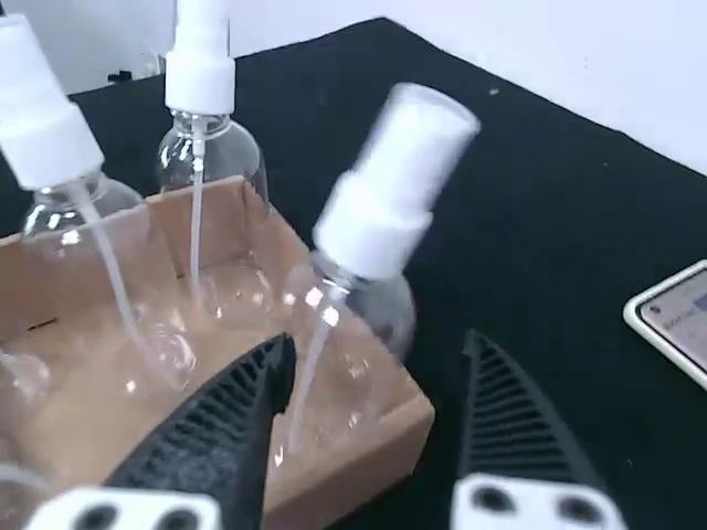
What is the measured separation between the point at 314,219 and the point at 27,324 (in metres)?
0.156

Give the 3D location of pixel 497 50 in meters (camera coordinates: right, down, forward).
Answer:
(0.138, -0.191, 0.461)

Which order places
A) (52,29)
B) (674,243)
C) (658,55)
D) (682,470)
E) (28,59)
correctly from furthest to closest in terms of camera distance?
(52,29), (658,55), (674,243), (682,470), (28,59)

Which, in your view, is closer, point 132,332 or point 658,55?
point 132,332

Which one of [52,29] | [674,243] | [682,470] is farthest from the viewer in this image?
[52,29]

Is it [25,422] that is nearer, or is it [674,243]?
[25,422]

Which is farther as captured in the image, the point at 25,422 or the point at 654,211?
the point at 654,211

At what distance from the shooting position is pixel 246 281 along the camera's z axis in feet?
0.820

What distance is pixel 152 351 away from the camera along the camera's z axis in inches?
8.70

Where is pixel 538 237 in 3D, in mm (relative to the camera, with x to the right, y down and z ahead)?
(109, -12, 286)

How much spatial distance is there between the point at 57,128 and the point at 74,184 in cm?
1.6

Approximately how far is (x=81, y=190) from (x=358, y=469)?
4.72 inches

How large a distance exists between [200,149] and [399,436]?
0.394 ft

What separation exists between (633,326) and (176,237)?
0.727ft

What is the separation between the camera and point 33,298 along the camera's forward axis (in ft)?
0.737

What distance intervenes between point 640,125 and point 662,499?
30.2 centimetres

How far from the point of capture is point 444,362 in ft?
0.752

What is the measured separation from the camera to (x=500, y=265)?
270mm

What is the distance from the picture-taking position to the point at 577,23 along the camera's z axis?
40.0 cm

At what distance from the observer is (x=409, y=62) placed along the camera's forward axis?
0.436 m

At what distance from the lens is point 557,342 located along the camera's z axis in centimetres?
23.6

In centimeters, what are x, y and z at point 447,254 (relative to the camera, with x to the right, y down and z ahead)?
(5.6, -0.3, 27.6)

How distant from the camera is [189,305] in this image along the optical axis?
0.246m
